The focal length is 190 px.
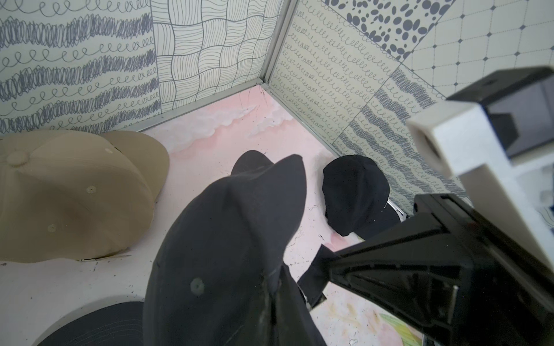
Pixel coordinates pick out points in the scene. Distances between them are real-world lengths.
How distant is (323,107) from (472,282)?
2.025 ft

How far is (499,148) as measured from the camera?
0.276ft

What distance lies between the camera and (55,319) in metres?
0.24

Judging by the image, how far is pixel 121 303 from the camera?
26.2cm

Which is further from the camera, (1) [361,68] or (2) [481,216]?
(1) [361,68]

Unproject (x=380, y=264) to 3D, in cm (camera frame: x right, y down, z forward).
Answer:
(7.1, 5.9, 12.8)

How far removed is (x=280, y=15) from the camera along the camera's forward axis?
1.886 ft

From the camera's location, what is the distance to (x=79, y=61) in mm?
289

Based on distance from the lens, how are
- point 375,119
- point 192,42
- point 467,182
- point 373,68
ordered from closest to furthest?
point 467,182 → point 192,42 → point 373,68 → point 375,119

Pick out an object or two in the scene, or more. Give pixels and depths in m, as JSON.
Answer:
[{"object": "tan cap", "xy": [75, 195], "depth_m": 0.233}, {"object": "strap", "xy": [316, 269], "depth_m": 0.144}]

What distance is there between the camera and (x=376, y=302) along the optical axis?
134 mm

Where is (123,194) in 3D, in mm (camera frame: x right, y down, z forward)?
(-210, 35, 273)

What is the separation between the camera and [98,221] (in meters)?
0.26

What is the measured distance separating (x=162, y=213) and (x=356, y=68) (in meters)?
0.58

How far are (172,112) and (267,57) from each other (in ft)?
1.23

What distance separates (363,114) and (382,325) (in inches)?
19.45

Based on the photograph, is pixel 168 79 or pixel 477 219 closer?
pixel 477 219

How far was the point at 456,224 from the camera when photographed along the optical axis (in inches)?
4.95
